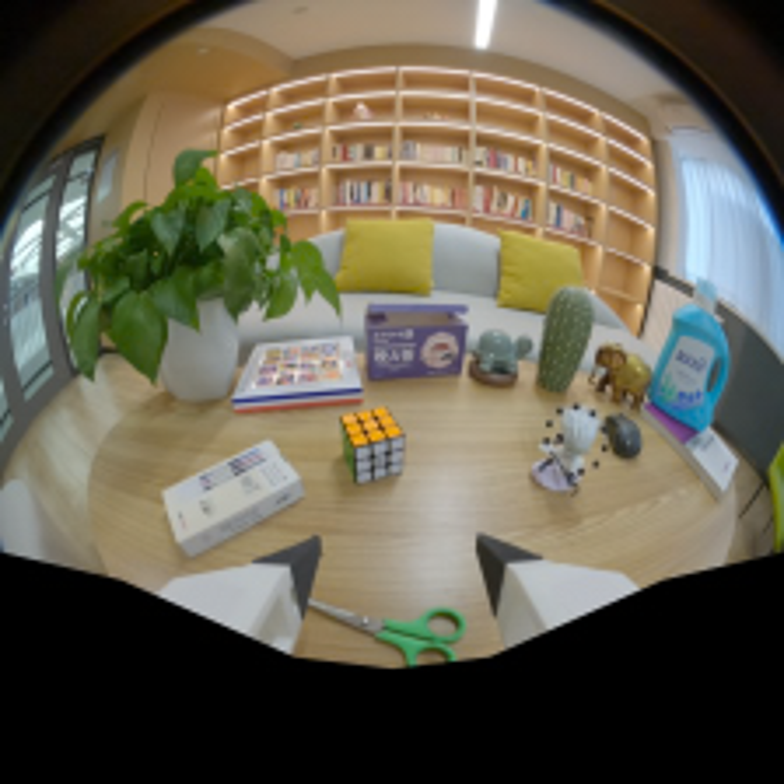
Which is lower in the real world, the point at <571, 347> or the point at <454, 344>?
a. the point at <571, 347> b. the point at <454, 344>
b
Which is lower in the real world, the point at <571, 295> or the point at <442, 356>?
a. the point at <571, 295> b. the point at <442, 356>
b
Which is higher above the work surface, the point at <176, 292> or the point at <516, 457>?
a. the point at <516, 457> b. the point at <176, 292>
b
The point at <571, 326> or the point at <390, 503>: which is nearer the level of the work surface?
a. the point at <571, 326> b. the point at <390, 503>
b
